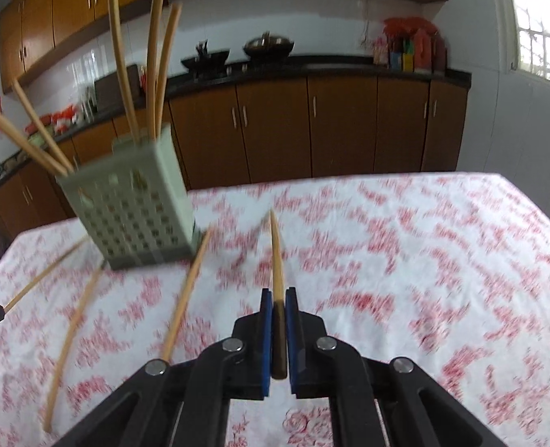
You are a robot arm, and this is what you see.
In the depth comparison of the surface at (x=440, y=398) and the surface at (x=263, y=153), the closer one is the surface at (x=440, y=398).
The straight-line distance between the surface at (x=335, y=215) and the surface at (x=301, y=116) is 42.8 inches.
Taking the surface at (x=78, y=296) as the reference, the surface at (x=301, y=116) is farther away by 39.8 inches.
